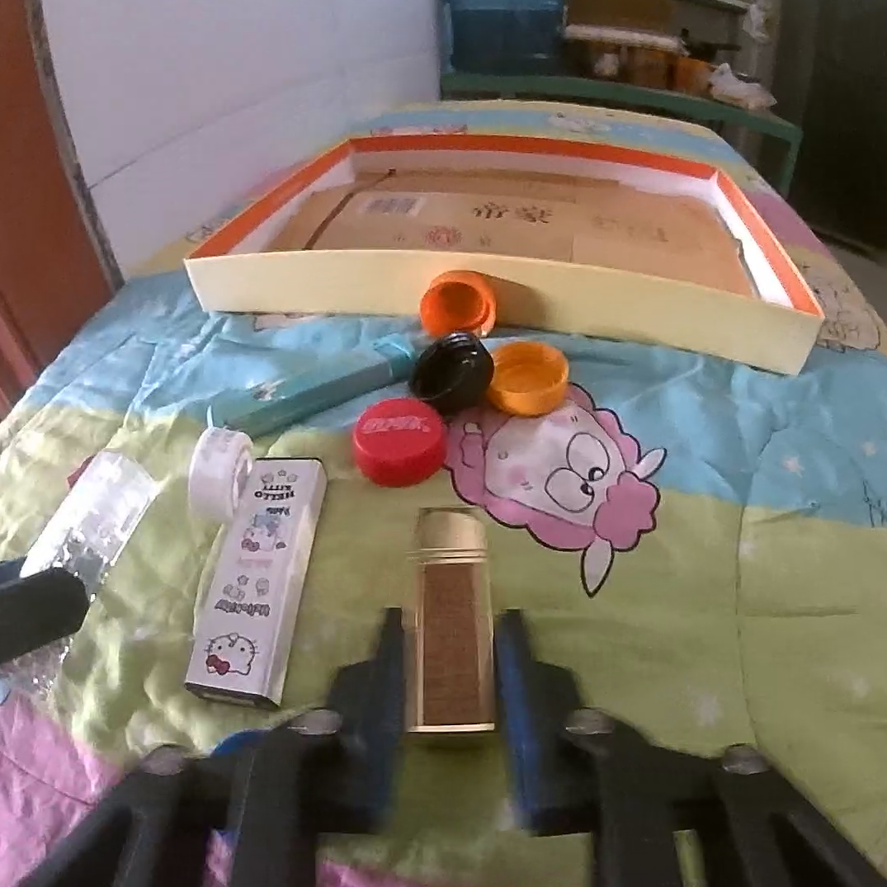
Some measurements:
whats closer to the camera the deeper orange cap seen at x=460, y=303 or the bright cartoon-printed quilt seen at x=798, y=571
the bright cartoon-printed quilt
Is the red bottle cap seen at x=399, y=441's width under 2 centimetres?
nope
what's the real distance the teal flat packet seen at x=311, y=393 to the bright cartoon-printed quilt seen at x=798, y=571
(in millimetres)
about 175 millimetres
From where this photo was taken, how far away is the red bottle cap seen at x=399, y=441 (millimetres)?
about 155 millimetres
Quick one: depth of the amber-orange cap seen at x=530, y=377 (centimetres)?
about 17.4 centimetres
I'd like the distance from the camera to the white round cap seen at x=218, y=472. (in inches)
about 5.3 inches
